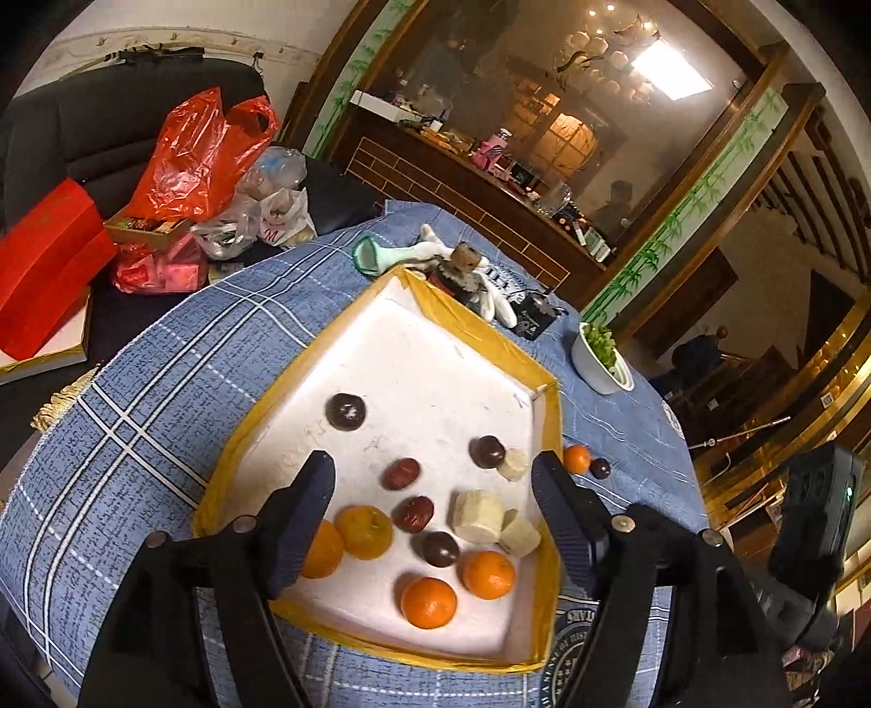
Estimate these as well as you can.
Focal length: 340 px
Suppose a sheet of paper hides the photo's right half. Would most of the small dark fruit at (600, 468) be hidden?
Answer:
yes
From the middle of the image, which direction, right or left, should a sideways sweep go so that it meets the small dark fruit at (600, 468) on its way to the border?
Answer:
right
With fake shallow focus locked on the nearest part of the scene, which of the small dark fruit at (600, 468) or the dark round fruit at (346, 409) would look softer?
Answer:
the small dark fruit
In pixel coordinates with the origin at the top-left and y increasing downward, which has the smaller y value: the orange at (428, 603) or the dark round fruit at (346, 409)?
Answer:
the dark round fruit
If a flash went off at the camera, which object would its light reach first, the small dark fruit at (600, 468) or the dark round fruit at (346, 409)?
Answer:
the dark round fruit
